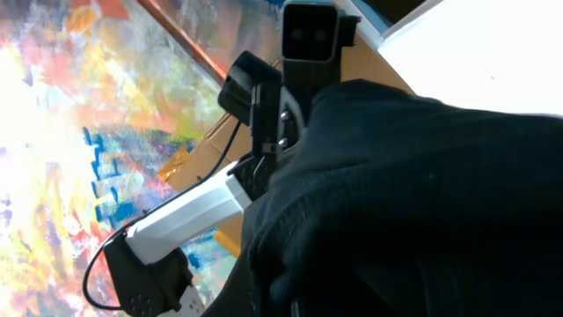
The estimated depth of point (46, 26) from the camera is 94.3 centimetres.
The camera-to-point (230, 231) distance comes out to 104.7 centimetres.
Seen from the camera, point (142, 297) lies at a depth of 38.7 centimetres.
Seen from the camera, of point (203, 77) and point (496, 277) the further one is point (203, 77).
